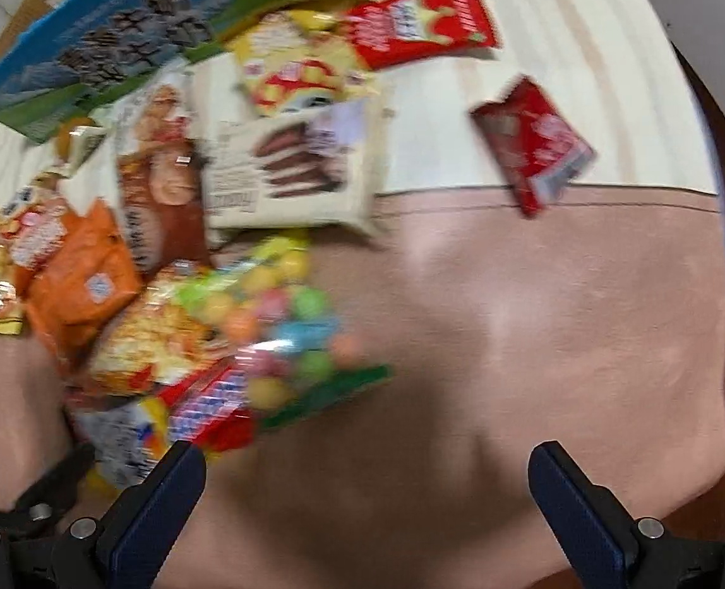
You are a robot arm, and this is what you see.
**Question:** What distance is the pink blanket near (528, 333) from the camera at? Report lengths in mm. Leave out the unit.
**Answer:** 187

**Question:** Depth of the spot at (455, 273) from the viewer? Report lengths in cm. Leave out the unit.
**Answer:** 19.2

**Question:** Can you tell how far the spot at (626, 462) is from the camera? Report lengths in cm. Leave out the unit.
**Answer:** 16.5

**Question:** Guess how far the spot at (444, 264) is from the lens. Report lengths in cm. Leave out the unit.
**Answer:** 19.2

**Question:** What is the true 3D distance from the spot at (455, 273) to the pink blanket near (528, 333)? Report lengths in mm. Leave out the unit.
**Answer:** 49

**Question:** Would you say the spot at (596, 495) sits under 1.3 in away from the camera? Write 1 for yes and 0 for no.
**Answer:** 0

